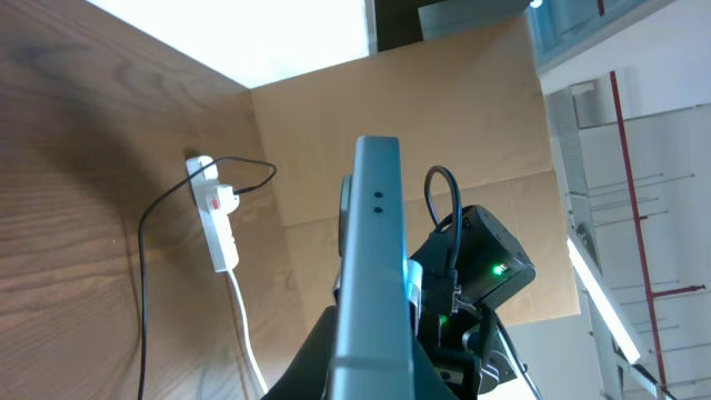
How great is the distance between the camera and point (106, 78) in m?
0.47

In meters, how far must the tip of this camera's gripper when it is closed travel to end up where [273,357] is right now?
0.82

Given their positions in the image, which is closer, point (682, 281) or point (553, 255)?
point (553, 255)

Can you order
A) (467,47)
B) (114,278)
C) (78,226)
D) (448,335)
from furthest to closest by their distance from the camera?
(467,47) → (114,278) → (78,226) → (448,335)

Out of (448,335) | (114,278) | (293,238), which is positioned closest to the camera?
(448,335)

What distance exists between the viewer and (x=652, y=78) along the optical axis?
10.279 ft

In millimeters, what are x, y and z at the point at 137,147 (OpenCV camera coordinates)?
(-314, -76, 508)

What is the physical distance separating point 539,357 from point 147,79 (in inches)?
167.15

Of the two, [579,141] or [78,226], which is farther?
[579,141]

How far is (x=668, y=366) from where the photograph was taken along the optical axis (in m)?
3.35

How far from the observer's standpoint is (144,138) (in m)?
0.53

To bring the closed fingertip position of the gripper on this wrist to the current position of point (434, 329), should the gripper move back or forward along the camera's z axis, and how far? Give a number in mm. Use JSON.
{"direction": "forward", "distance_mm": 122}

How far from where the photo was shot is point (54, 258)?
1.145 ft

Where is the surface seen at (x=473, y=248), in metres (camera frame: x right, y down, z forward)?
(0.086, 0.035, 0.269)

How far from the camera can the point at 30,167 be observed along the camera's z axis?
345 millimetres

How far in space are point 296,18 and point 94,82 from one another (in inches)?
14.55

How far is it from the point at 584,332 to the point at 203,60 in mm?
4215

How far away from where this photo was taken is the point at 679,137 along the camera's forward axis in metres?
3.15

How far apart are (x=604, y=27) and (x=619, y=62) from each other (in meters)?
0.90

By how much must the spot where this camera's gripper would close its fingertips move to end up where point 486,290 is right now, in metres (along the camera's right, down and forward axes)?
(0.098, 0.035, 0.180)

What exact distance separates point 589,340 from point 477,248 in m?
4.28

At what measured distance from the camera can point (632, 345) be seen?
276.8cm

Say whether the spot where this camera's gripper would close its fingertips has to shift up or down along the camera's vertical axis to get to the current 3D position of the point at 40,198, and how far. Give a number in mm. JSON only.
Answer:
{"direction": "up", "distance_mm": 36}

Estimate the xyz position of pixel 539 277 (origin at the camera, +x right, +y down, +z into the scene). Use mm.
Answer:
(512, 216, 1017)

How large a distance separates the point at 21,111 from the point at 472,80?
924 mm

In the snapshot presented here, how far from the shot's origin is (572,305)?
1.01 meters
